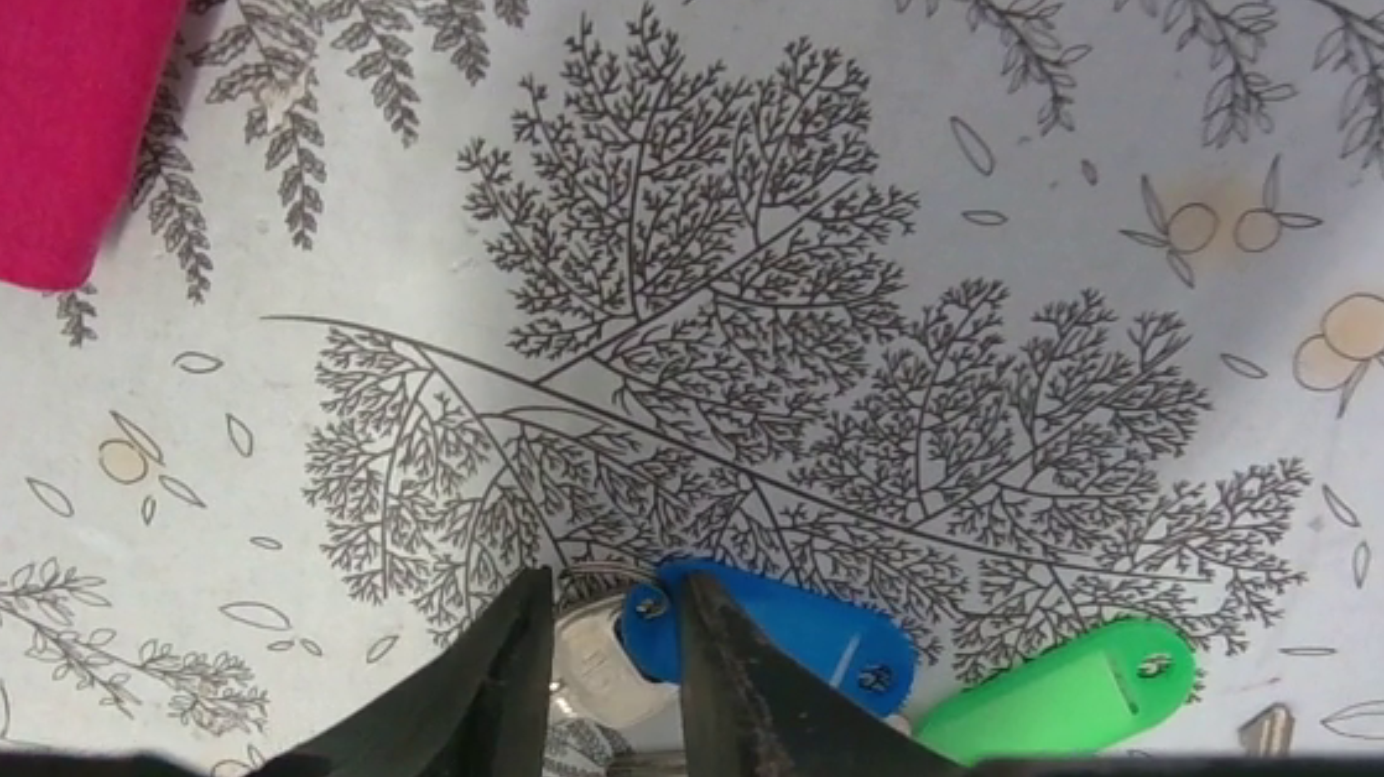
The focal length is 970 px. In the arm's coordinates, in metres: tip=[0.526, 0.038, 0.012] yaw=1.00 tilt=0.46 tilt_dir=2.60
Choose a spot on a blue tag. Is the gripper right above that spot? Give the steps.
Blue tag: pixel (850, 647)
Where the gripper would land: (616, 568)
Error right in the image ≈ 0.038 m
Error up in the image ≈ -0.013 m
Image right, in the arm's axes = (cos(yaw), sin(yaw)) = (cos(1.00), sin(1.00)) = (0.540, 0.841)
Image up, in the arm's axes = (-sin(yaw), cos(yaw)) = (-0.841, 0.540)
Move = error right × image right + error up × image up = 0.038 × (0.540, 0.841) + (-0.013) × (-0.841, 0.540) = (0.031, 0.025) m
New position = tip + move = (0.526, 0.038) + (0.031, 0.025) = (0.557, 0.063) m
Length of the move = √(0.031² + 0.025²) = 0.040 m
Lined up (within 0.02 m)? 0.040 ≥ 0.02, so no
